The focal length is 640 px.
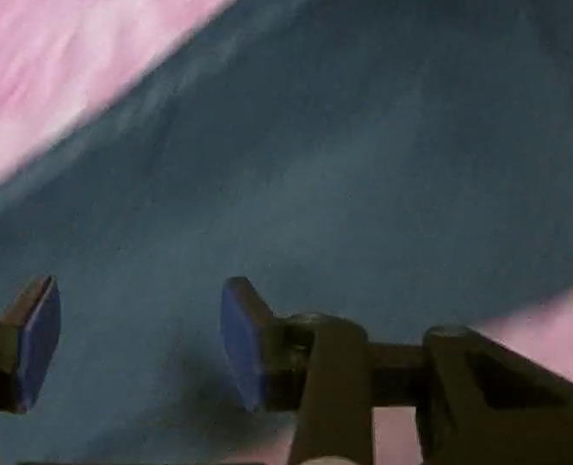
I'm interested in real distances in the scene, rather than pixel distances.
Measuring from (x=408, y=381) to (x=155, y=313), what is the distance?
0.17 m

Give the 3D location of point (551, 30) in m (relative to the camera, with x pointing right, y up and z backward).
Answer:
(0.111, 0.078, -0.239)

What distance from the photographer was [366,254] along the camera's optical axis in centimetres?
24.4

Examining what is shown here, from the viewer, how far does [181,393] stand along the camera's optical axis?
25.0 centimetres

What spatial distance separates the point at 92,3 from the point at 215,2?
62mm

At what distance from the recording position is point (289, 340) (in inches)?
4.41

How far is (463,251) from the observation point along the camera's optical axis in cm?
23.7

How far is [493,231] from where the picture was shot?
0.24m

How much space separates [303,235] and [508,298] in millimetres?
83

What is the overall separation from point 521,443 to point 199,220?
0.20 meters

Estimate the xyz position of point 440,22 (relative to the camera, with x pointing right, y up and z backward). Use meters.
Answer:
(0.065, 0.083, -0.248)

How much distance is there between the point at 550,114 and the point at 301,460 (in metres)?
0.21

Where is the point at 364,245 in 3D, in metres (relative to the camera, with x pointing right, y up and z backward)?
(0.030, -0.005, -0.244)

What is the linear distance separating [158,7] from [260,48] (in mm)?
54

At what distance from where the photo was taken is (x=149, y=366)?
9.95 inches

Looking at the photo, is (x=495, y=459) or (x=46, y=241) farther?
(x=46, y=241)

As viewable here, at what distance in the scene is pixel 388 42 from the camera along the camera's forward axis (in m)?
0.25

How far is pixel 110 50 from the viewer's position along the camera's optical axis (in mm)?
275

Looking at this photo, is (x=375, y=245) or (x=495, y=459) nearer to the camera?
(x=495, y=459)

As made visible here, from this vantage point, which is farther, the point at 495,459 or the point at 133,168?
the point at 133,168

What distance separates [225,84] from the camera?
0.857ft
